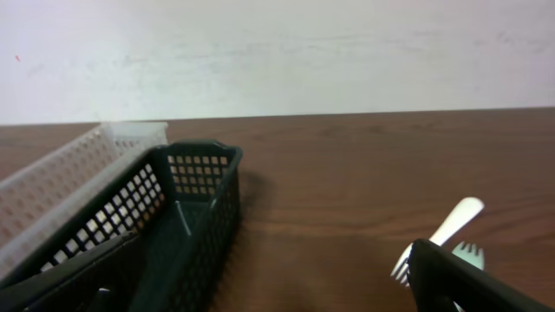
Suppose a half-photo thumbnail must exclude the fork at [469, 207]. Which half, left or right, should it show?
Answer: left
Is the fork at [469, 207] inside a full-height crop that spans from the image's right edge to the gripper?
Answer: yes
